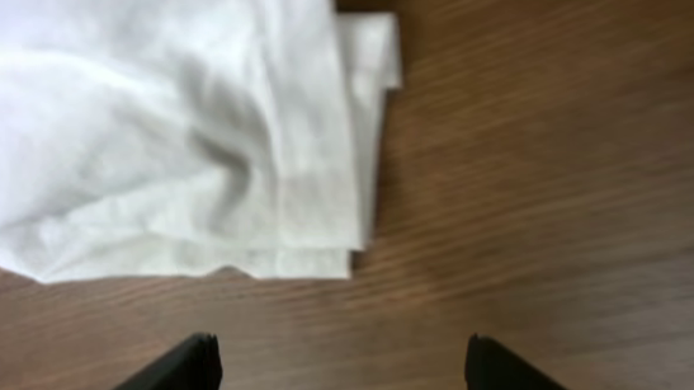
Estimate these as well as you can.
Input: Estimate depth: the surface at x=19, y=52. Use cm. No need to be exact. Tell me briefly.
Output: 16 centimeters, roughly.
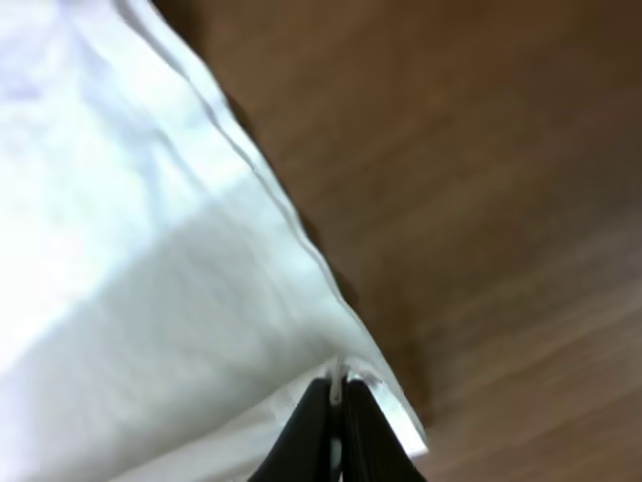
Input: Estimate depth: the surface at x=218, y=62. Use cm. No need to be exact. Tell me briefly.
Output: 22 centimeters, roughly.
